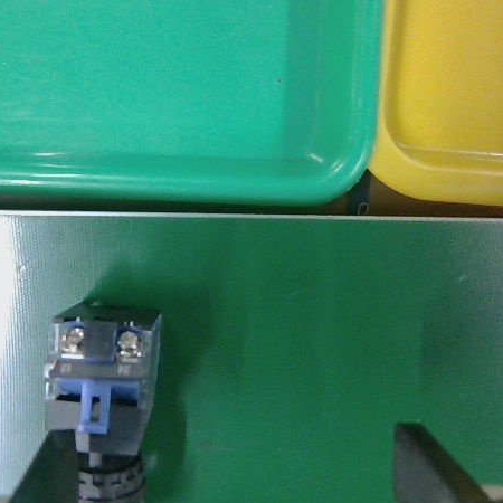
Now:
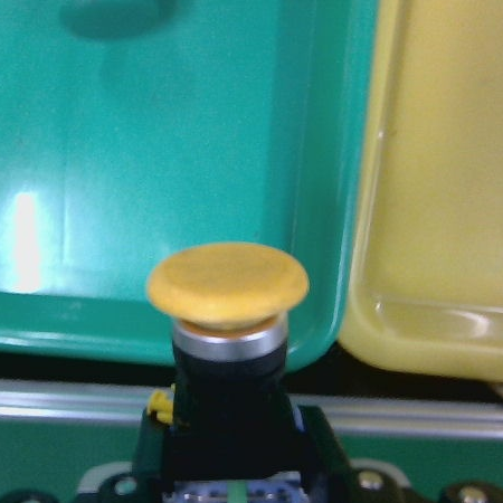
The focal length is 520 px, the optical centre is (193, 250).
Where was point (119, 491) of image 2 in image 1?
on the gripper
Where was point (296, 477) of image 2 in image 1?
on the gripper
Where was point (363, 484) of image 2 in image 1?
on the gripper
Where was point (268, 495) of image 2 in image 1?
on the gripper
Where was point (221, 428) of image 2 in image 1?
on the gripper
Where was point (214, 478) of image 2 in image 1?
on the gripper
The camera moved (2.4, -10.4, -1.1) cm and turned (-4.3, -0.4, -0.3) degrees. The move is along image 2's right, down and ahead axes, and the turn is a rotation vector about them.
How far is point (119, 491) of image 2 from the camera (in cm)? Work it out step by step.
In image 1: it moves with the camera, so can't triangulate
Depth by eye ≈ 10.8 cm
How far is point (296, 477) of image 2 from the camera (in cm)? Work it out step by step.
In image 1: it moves with the camera, so can't triangulate
Depth by eye ≈ 11.4 cm
